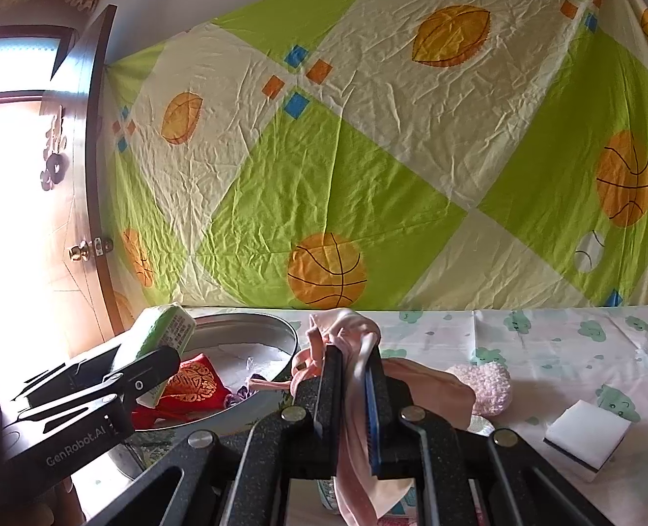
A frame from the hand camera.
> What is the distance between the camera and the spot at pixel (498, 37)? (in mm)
313mm
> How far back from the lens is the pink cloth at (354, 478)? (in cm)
9cm
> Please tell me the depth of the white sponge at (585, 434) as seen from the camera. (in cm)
13cm
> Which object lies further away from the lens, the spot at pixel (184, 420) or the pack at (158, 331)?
The spot at pixel (184, 420)
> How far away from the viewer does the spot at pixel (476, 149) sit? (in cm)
38cm
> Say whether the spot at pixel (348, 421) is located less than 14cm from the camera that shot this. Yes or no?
Yes
